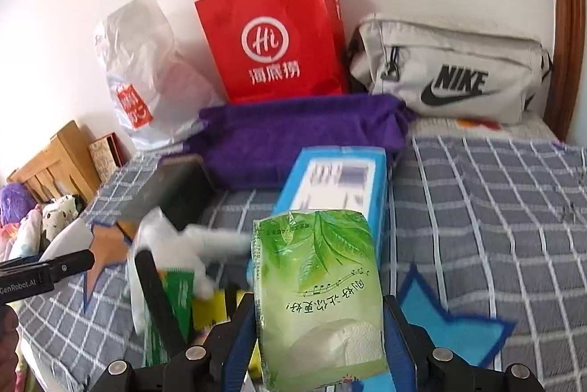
A grasp on the green tissue pack requires a jaw opening of about 0.052 m.
